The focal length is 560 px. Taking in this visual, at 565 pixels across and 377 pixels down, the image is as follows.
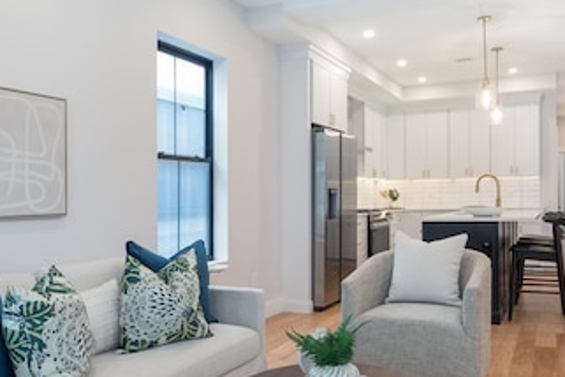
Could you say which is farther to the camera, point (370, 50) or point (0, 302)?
point (370, 50)

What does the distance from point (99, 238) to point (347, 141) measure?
3172mm

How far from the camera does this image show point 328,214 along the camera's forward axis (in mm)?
5488

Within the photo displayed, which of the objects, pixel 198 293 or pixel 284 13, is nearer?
pixel 198 293

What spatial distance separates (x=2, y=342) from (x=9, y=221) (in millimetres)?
1125

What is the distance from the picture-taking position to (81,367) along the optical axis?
2.11m

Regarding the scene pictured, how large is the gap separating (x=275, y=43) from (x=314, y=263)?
83.4 inches

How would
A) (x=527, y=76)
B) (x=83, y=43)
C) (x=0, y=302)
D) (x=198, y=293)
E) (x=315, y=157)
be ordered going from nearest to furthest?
(x=0, y=302) < (x=198, y=293) < (x=83, y=43) < (x=315, y=157) < (x=527, y=76)

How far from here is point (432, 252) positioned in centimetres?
315

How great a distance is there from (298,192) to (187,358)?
10.2 ft

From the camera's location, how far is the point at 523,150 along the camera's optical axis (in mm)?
7561

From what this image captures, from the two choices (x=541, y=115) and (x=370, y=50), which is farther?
(x=541, y=115)

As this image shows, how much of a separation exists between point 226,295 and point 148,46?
6.13ft

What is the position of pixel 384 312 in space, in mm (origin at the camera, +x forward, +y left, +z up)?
(2924, -556, -673)

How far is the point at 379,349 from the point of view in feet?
9.30

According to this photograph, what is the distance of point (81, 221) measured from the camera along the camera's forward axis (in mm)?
3426

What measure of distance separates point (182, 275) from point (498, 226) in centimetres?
281

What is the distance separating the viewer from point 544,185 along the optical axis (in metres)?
7.62

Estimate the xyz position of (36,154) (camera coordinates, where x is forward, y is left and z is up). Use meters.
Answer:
(3.15, 1.26, 0.16)

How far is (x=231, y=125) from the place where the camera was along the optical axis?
4.81 m

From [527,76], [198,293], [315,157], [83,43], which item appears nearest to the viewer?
[198,293]

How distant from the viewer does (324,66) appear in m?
5.76

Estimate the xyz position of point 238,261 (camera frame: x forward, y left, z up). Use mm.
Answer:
(4873, 360, -641)
